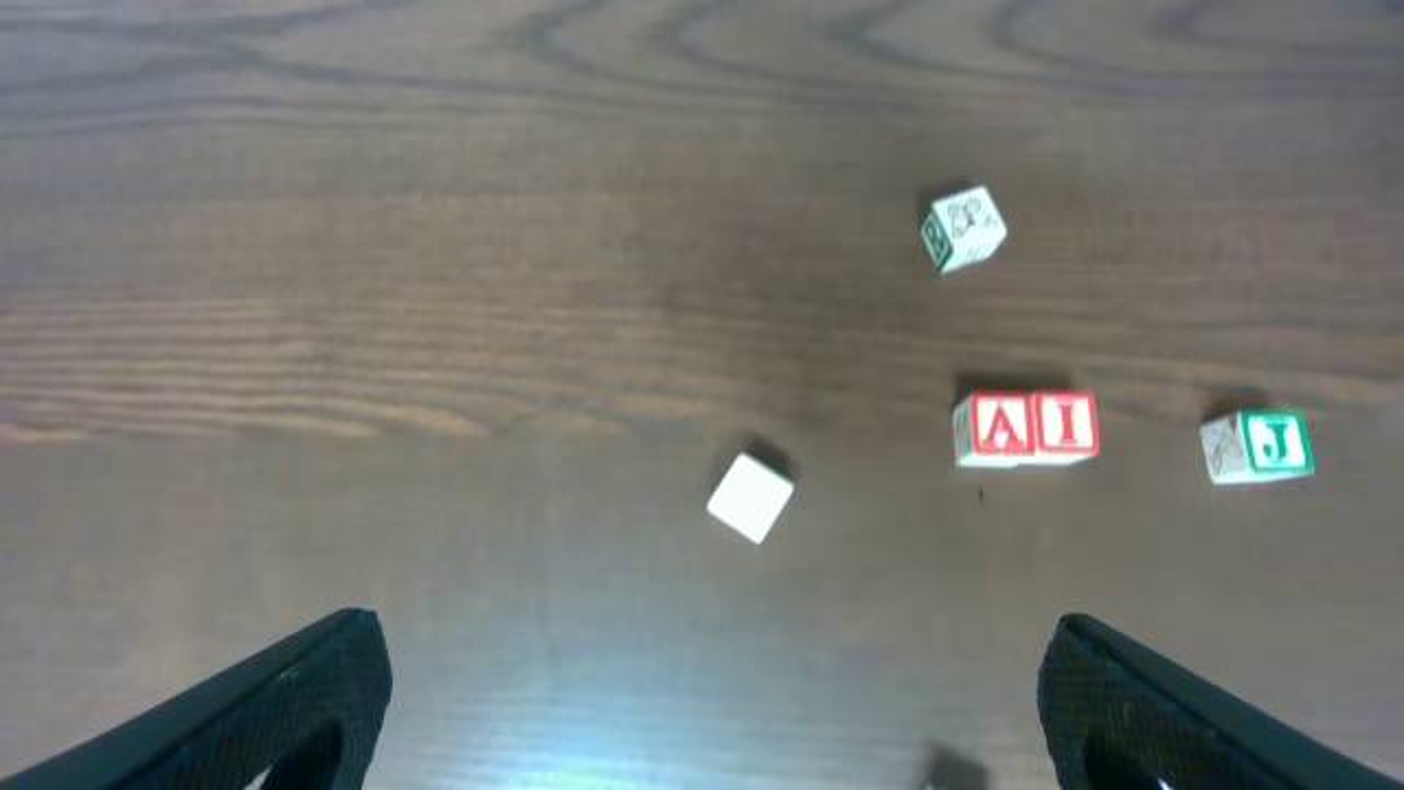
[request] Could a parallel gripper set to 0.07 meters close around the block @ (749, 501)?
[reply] yes
